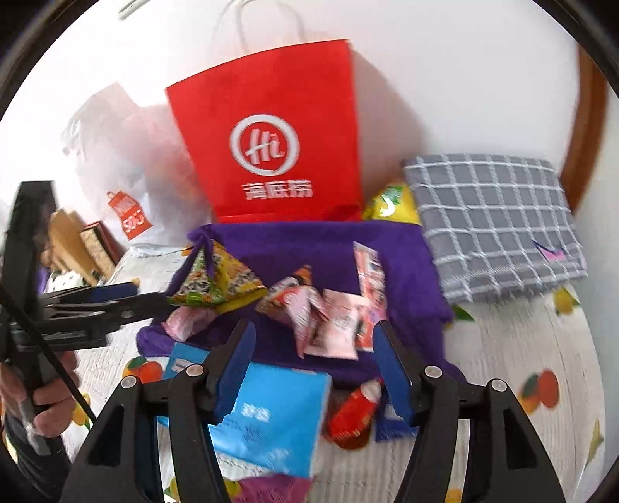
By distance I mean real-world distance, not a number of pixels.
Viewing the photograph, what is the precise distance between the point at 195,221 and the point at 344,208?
0.241 meters

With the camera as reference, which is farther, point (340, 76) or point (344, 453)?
point (340, 76)

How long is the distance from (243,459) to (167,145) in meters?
0.413

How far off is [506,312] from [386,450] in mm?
218

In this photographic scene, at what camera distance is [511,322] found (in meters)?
0.215

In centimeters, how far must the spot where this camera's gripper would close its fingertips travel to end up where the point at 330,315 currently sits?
11.8

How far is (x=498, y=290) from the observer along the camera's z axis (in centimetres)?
21.5

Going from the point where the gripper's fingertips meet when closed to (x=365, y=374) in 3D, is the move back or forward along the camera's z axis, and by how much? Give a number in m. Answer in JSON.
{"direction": "forward", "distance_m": 0.056}

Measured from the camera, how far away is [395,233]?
0.300 meters

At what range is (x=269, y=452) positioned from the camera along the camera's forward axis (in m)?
0.127

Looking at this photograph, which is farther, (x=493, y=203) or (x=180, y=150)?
(x=180, y=150)

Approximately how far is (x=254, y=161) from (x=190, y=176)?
14.4 cm

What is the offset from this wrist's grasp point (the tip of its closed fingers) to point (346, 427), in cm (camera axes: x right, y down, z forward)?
(2.2, 8.6, 1.7)

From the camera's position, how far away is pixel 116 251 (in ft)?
2.012

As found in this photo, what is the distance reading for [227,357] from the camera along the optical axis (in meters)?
0.082

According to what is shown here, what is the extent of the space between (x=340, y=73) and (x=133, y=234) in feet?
1.333

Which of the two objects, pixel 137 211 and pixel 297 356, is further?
pixel 137 211

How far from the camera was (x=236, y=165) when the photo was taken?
0.279 m

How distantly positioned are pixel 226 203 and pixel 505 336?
419 mm

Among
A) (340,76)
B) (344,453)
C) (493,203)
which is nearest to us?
(344,453)

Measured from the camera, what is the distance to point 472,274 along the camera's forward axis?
0.233 metres

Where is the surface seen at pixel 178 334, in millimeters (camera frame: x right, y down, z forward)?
(-159, 83, 236)

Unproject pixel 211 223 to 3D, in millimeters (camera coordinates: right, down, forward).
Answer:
(-178, -69, 382)

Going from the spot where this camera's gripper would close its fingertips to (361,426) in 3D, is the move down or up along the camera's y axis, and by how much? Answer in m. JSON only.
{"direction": "down", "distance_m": 0.087}

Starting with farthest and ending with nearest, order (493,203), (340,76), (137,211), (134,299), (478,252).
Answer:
(137,211), (493,203), (478,252), (340,76), (134,299)

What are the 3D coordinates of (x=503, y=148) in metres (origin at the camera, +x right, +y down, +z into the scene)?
(0.331, -0.202, 0.281)

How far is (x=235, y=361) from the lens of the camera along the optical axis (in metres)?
0.084
